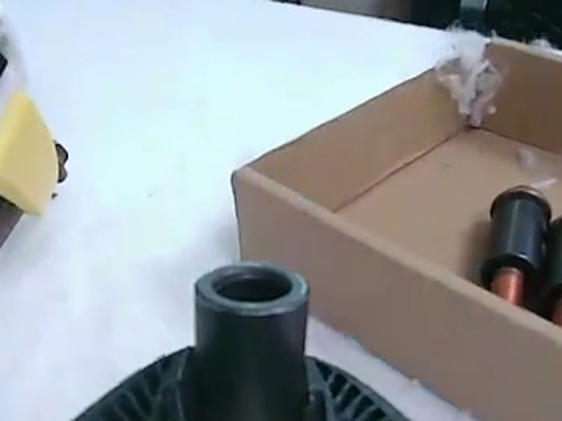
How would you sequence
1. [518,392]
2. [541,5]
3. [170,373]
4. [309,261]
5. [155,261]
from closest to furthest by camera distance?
[170,373]
[518,392]
[309,261]
[155,261]
[541,5]

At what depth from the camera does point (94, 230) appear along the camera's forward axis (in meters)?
0.274

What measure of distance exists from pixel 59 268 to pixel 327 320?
107 mm

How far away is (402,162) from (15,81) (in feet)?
0.476

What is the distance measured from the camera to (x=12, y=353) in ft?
0.708

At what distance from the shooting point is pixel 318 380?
0.118 metres

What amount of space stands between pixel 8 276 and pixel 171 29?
0.248m

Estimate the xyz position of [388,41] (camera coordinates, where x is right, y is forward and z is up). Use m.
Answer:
(0.064, 0.415, 0.100)

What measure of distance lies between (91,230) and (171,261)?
0.040 m

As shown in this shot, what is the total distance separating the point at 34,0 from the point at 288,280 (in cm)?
46.1

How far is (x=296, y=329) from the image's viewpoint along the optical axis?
113mm

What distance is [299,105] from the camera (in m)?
0.354

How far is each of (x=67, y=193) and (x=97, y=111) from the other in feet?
0.258

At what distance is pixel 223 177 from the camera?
302mm

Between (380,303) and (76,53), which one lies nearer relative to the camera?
(380,303)

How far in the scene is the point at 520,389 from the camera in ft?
0.534

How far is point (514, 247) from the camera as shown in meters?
0.210

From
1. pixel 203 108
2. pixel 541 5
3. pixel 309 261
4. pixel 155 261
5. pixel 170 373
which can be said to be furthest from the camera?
pixel 541 5

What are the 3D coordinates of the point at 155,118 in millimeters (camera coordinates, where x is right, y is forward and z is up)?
(-64, 351, 46)

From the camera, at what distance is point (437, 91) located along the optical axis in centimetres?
26.9

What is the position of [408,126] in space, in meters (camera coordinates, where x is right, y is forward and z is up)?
(0.049, 0.264, 0.032)

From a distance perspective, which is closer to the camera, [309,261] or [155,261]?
[309,261]

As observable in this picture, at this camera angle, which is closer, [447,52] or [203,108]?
[447,52]
